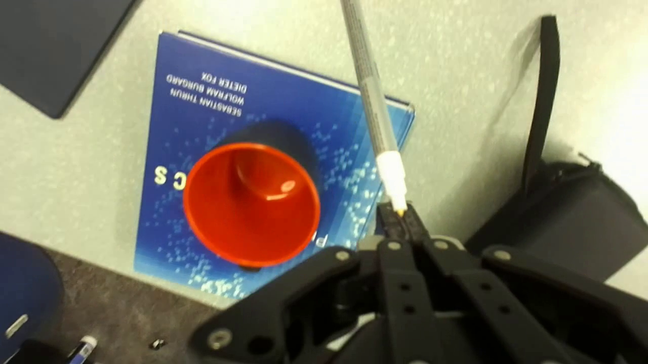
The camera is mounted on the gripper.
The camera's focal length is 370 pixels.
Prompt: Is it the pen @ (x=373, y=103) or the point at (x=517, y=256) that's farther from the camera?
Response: Farther: the pen @ (x=373, y=103)

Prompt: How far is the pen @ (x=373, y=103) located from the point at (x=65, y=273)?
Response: approx 176.3 centimetres

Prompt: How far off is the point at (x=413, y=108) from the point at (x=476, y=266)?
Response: Roughly 23.0 centimetres.

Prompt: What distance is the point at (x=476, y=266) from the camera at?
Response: I'd estimate 12.0 centimetres.

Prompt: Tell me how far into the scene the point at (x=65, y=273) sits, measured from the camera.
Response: Close to 150.5 centimetres.

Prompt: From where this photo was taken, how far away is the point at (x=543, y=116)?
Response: 29.5 centimetres or so.

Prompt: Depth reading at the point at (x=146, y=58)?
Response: 32.6 centimetres or so.

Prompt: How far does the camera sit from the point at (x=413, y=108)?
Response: Its depth is about 32.8 centimetres.

